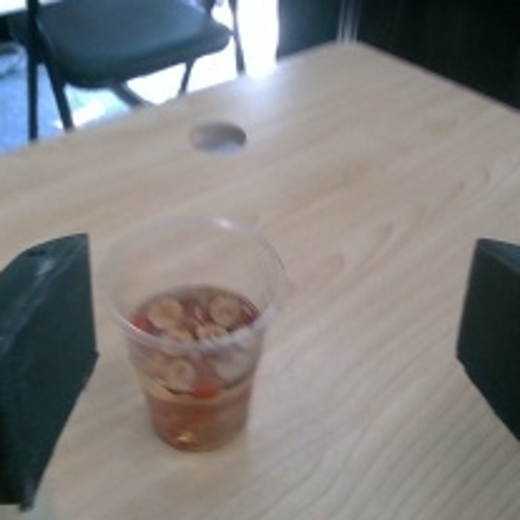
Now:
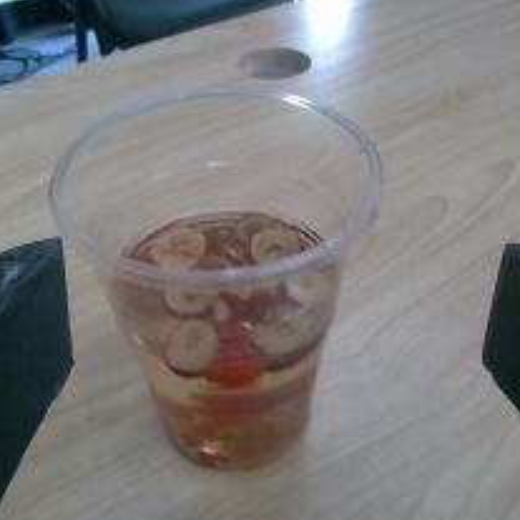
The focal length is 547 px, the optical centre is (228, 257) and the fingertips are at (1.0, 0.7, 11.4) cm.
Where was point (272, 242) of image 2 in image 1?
[223, 309]
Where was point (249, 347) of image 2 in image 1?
[212, 375]
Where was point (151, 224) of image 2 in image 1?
[147, 295]
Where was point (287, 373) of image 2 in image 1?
[235, 389]
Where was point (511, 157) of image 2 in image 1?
[391, 222]
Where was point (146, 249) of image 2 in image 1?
[145, 314]
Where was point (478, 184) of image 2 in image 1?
[366, 244]
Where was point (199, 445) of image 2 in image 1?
[179, 436]
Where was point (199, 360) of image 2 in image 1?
[182, 383]
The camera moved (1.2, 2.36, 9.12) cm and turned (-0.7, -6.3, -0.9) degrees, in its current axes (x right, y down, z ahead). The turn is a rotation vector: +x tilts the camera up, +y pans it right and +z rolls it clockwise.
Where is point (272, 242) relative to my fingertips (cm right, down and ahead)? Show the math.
Match in image 1: (223, 309)
Lens distortion: small
Corrected for the turn = (223, 309) rotated by (0.7, 6.3, 0.9) degrees = (283, 303)
Disparity in y = 303 - 242 = 61 px
Pixels from centre = 303 - 257 = 46 px
Depth = (focal length * move down - pixels from centre * move ahead) / disparity = (547 * 2.36 - 46 * 9.12) / 61 = (1290.92 - 419.52) / 61 = 871.4 / 61 = 14.3 cm
Right of the camera = (x - centre x) * depth / focal length = (272 - 228) * 14.3 / 547 = 1.2 cm
Down from the camera = (y - centre y) * depth / focal length = (242 - 257) * 14.3 / 547 = -0.4 cm
From the fingertips = (right, down, depth) - fingertips = (1.2, -0.4, 14.3) - (1.0, 0.7, 11.4) = (0.2, -1.1, 2.9) cm
Between the fingers? no
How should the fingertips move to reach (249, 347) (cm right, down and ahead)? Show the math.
Match in image 1: (212, 375)
Lens distortion: small
Corrected for the turn = (212, 375) rotated by (0.7, 6.3, 0.9) degrees = (270, 369)
Disparity in y = 369 - 347 = 22 px
Pixels from centre = 369 - 257 = 112 px
Depth = (focal length * move down - pixels from centre * move ahead) / disparity = (547 * 2.36 - 112 * 9.12) / 22 = (1290.92 - 1021.44) / 22 = 269.48 / 22 = 12.2 cm
Right of the camera = (x - centre x) * depth / focal length = (249 - 228) * 12.2 / 547 = 0.5 cm
Down from the camera = (y - centre y) * depth / focal length = (347 - 257) * 12.2 / 547 = 2.0 cm
From the fingertips = (right, down, depth) - fingertips = (0.5, 2.0, 12.2) - (1.0, 0.7, 11.4) = (-0.5, 1.3, 0.8) cm
Between the fingers? maybe
